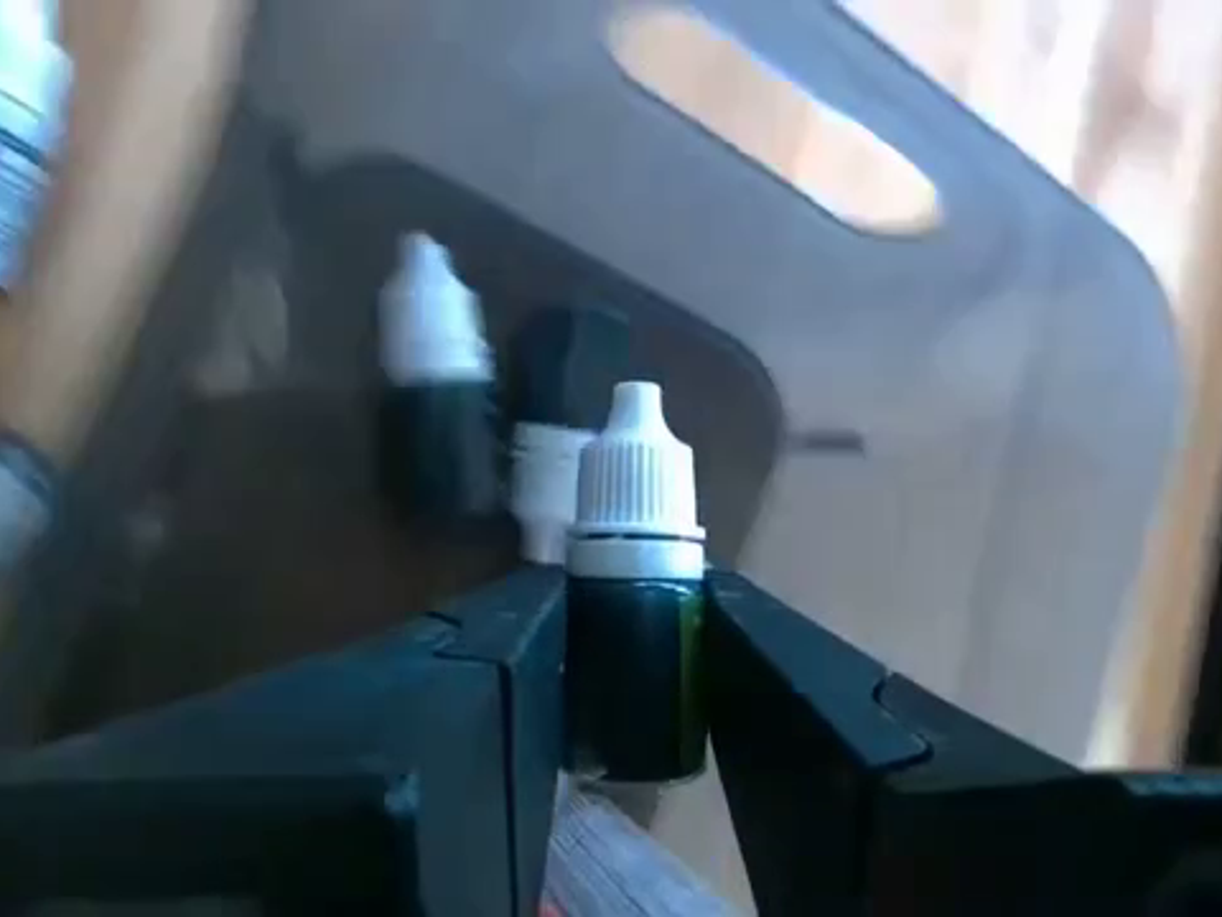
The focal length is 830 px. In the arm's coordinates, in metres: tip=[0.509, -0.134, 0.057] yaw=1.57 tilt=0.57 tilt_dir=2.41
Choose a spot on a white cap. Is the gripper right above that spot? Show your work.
White cap: at (637, 485)
Where the gripper would land: (505, 568)
Error right in the image ≈ -0.006 m (measured in the arm's xy plane; from this camera angle, the point appears right of the landing spot)
Error up in the image ≈ 0.015 m
Image right, in the arm's axes = (cos(yaw), sin(yaw)) = (cos(1.57), sin(1.57)) = (0.001, 1.000)
Image up, in the arm's axes = (-sin(yaw), cos(yaw)) = (-1.000, 0.001)
Move = error right × image right + error up × image up = -0.006 × (0.001, 1.000) + 0.015 × (-1.000, 0.001) = (-0.015, -0.006) m
New position = tip + move = (0.509, -0.134) + (-0.015, -0.006) = (0.494, -0.140) m
Length of the move = √((-0.015)² + (-0.006)²) = 0.016 m
Lined up (within 0.02 m)? 0.016 < 0.02, so yes
